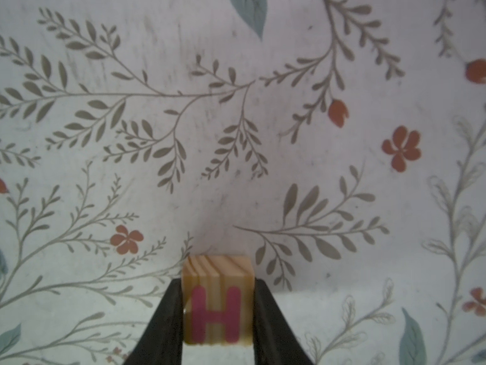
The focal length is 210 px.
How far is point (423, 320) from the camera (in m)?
0.100
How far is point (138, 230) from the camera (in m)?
0.098
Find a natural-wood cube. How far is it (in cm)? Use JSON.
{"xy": [217, 278], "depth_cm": 8.0}
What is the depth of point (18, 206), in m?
0.098
